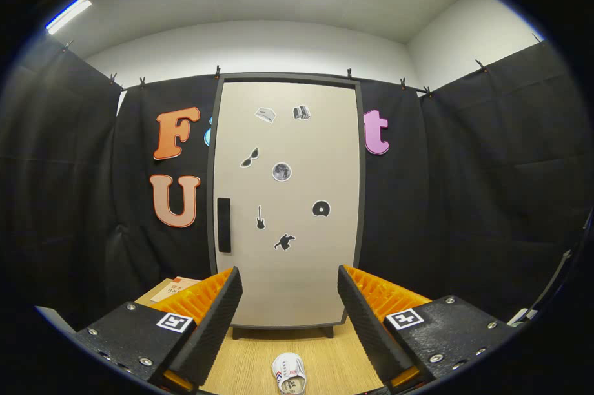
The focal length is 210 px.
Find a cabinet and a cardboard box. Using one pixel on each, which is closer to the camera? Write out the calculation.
Cabinet: at (288, 200), depth: about 47.1 cm
Cardboard box: at (170, 290), depth: about 63.6 cm
Comparison: 47.1 < 63.6
Closer: cabinet
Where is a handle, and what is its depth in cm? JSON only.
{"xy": [223, 225], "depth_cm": 44.6}
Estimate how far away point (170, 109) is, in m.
1.03
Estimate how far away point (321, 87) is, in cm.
48.5
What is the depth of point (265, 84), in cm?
47.9
